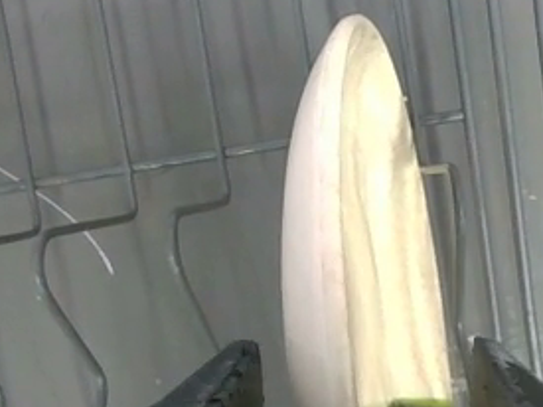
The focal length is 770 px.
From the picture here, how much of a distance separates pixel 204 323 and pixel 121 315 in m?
0.029

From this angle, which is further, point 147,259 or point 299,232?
point 147,259

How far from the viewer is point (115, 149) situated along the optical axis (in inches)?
10.57

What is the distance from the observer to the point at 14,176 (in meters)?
0.274

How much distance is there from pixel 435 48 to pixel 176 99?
0.087 meters

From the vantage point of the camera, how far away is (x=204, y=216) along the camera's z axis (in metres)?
0.265

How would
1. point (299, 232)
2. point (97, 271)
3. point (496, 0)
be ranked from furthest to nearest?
point (97, 271) → point (496, 0) → point (299, 232)

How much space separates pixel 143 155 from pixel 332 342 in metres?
0.162

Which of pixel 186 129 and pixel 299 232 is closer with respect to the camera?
pixel 299 232

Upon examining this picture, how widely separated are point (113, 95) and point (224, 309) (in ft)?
0.263

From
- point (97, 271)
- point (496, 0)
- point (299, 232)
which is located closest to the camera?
point (299, 232)

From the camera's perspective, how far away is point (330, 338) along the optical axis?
0.389ft

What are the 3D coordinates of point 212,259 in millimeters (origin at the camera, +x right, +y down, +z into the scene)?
(-20, 19, 265)

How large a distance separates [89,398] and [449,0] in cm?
18.1

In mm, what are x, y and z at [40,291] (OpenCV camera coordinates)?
(-79, 31, 273)

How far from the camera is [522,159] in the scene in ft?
0.818

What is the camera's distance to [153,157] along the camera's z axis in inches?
10.50

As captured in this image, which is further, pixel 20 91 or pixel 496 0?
pixel 20 91

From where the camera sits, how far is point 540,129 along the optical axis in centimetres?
24.8

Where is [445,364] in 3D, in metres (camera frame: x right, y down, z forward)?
(0.057, 0.053, 0.246)

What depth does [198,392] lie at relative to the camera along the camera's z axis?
0.115 metres

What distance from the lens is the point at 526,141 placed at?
24.9 cm

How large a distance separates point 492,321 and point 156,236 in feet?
0.384
